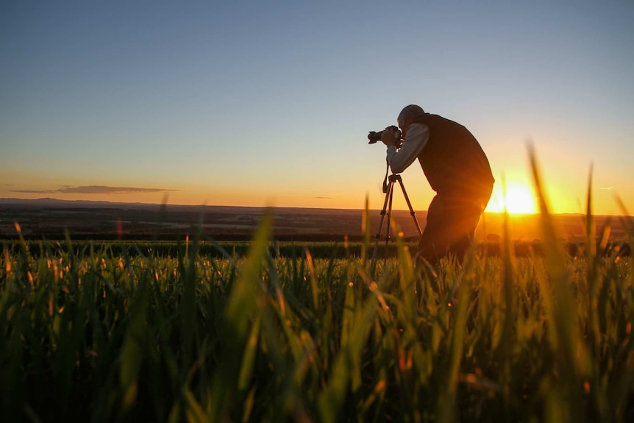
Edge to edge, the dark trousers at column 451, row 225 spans 0.38 metres.
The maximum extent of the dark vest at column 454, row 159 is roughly 0.67 metres.
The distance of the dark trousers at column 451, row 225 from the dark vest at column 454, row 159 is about 0.46 metres.
